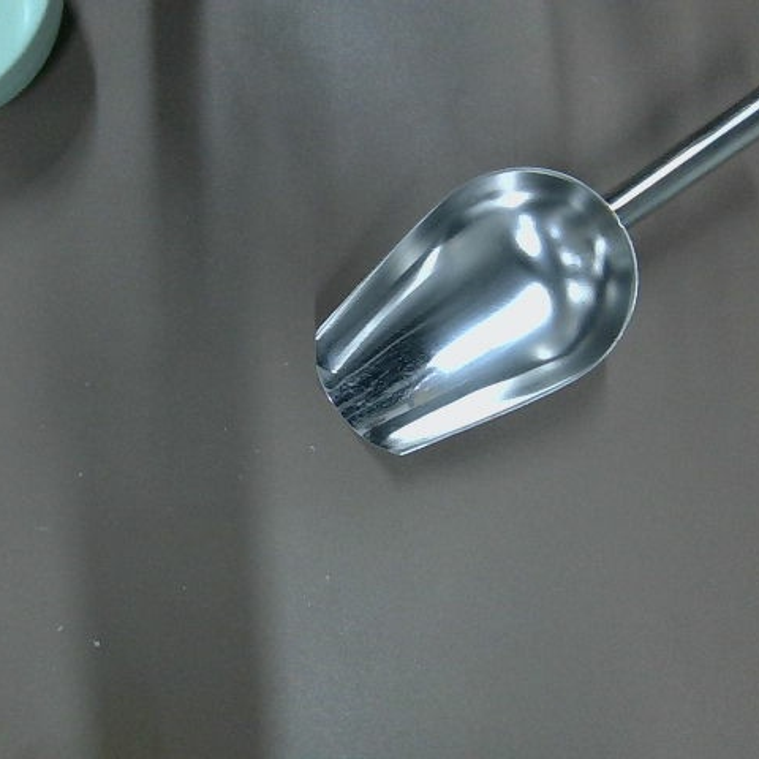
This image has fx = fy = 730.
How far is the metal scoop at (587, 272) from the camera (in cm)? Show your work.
True span ~ 7.9 cm
Opposite edges: (536, 169), (619, 336)
Span in pixels = sqrt((619 - 536)**2 + (336 - 169)**2) = 186 px
Distance from the camera = focal length * true span / span in pixels = 730 * 7.9 / 186 = 31.0 cm
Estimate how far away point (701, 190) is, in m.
0.343
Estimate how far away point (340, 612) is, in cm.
34.9
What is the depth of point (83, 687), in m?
0.354
